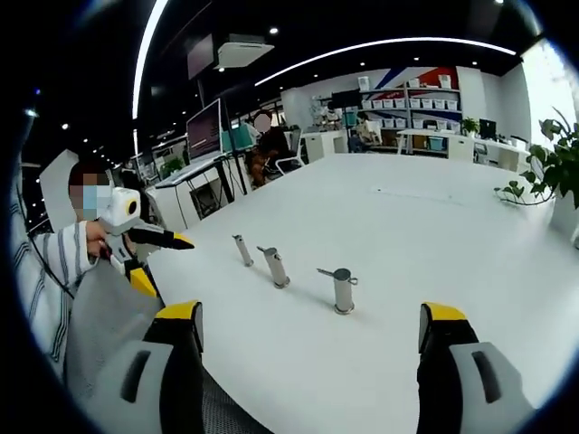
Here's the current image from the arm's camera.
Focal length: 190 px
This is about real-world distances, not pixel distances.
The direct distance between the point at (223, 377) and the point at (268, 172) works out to 241.8 centimetres.
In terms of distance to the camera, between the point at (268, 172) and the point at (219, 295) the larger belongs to the point at (268, 172).
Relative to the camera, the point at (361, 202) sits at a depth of 50.1 centimetres.
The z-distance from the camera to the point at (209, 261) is 38.2 centimetres.
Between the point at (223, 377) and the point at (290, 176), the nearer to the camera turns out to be the point at (223, 377).
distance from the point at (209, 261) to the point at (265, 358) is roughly 26.7 centimetres
